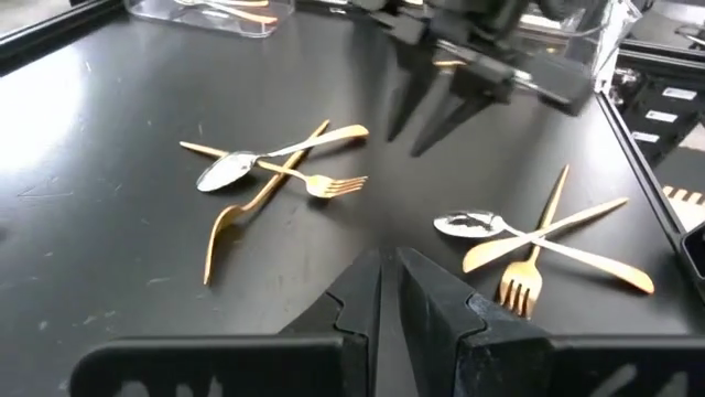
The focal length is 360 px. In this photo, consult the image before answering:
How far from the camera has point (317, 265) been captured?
0.256m

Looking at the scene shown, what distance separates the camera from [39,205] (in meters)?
0.273

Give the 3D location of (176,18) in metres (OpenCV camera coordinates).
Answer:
(-0.268, -0.275, 0.529)

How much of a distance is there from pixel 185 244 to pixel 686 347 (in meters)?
0.274

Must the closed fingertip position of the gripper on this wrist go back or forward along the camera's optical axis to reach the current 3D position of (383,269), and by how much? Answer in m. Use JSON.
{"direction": "forward", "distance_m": 0.148}

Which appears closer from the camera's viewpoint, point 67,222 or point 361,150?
point 67,222

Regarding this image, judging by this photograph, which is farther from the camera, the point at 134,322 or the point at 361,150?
the point at 361,150

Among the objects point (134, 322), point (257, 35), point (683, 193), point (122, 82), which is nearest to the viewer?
point (134, 322)

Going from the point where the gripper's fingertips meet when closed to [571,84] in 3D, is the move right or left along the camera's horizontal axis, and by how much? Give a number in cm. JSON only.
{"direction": "right", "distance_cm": 11.3}

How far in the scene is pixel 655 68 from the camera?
1.794ft

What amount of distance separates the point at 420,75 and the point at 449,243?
0.129 metres

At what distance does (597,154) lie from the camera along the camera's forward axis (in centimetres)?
38.8

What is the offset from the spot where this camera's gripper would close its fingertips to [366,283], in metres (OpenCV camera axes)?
(-0.008, -0.001, -0.031)

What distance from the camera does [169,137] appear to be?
0.343m

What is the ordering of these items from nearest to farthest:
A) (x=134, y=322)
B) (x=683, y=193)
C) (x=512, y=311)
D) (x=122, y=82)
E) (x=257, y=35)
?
(x=134, y=322)
(x=512, y=311)
(x=122, y=82)
(x=257, y=35)
(x=683, y=193)

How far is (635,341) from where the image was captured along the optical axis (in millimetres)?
35

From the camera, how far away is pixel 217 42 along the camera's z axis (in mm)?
494

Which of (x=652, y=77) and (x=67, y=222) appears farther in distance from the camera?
(x=652, y=77)

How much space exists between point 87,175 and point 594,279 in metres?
0.418

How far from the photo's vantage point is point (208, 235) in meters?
0.266

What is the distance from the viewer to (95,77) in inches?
15.96

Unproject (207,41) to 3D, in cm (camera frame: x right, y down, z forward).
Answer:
(-20.7, -22.4, 49.4)

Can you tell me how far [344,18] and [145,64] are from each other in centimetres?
31.8

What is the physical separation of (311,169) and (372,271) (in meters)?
0.251

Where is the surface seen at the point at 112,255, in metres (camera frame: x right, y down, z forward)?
(-0.170, 0.037, 0.247)

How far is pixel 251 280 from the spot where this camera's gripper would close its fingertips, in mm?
160

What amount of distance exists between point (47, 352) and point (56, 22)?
46.6cm
